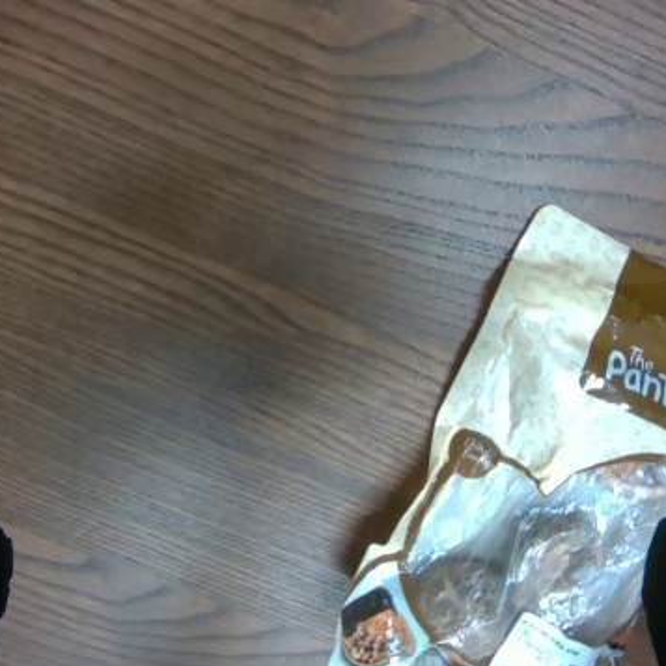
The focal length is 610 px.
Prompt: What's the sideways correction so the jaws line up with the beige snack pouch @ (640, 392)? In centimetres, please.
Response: The left/right displacement of the beige snack pouch @ (640, 392) relative to the tool tip is 13.0 centimetres to the right.

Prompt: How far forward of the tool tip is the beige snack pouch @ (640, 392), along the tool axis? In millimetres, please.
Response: For the fingertips to be even with the beige snack pouch @ (640, 392), the arm must advance 139 millimetres.

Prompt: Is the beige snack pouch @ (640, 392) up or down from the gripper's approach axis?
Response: In the end effector's frame, pointing straight at the beige snack pouch @ (640, 392) requires the gripper to move down.

